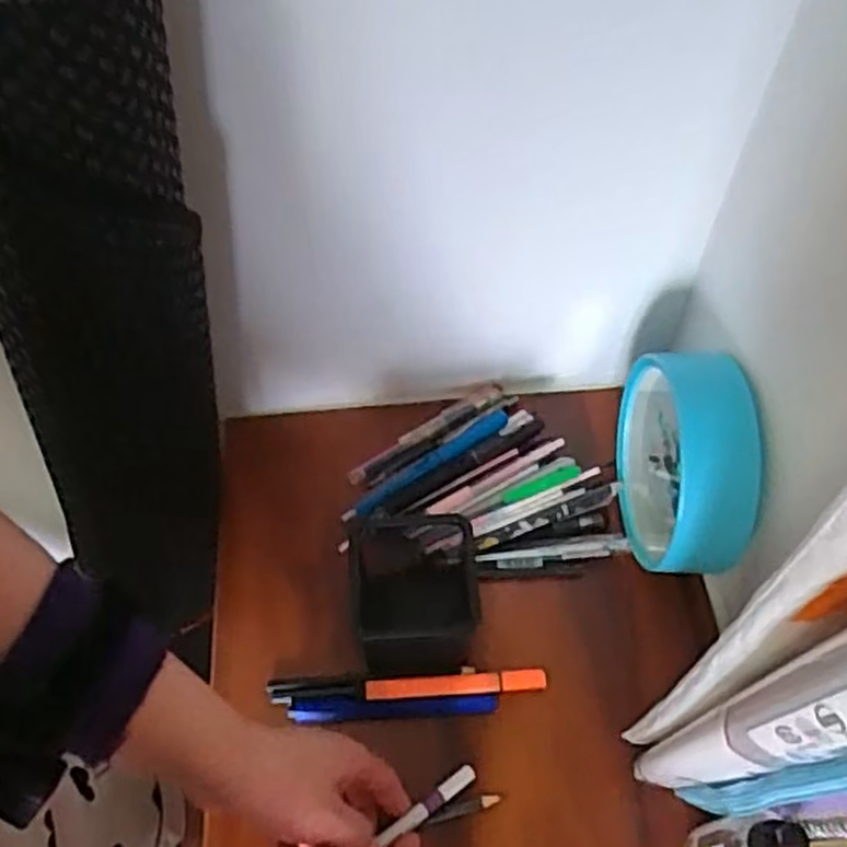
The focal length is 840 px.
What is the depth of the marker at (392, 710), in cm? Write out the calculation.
Opposite edges: (286, 711), (497, 708)
Real size across the view: about 14.4 cm
Apparent size = sqrt((497 - 286)^2 + (711 - 708)^2) = 211 px
Depth = focal length * real size / apparent size = 840 * 14.4 / 211 = 57.3 cm
